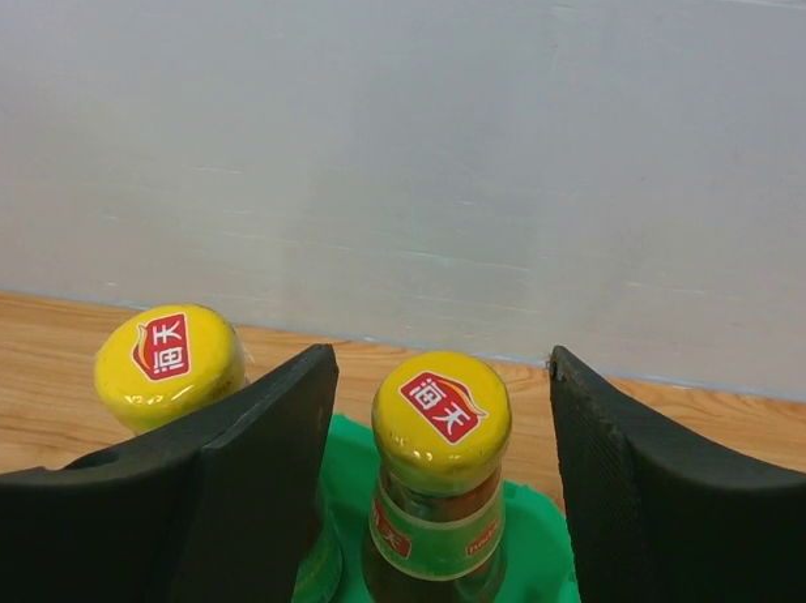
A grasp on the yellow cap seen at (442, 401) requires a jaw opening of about 3.2 cm.
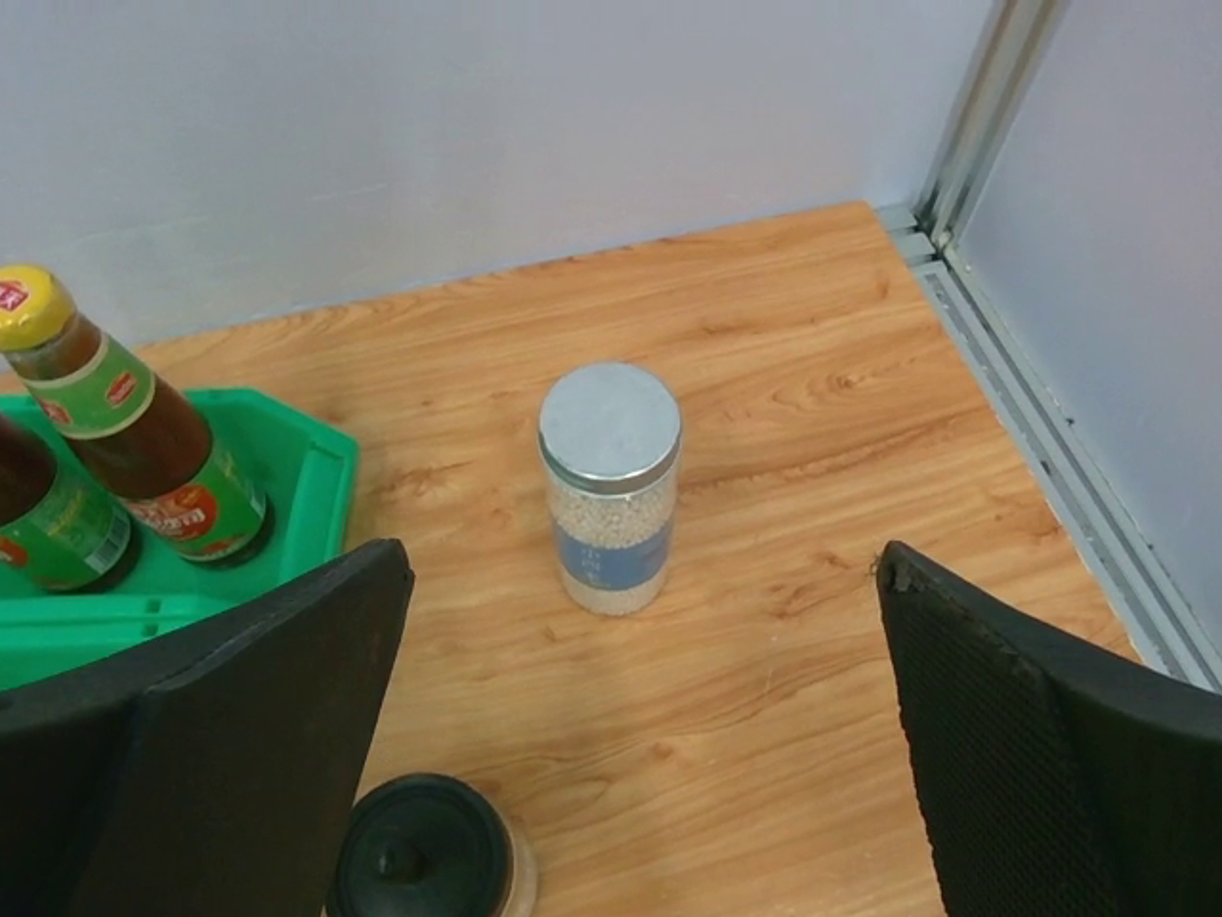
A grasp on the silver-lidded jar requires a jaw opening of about 5.1 cm.
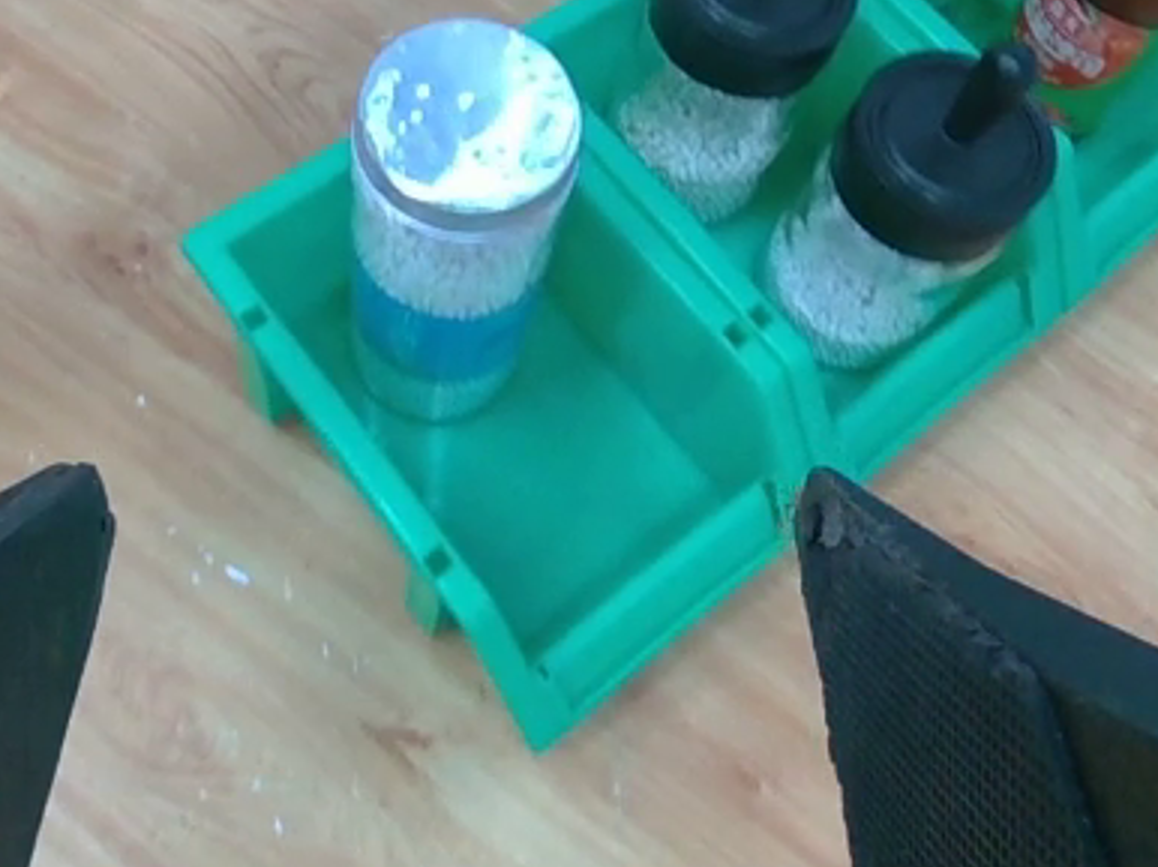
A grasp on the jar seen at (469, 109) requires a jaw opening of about 5.4 cm.
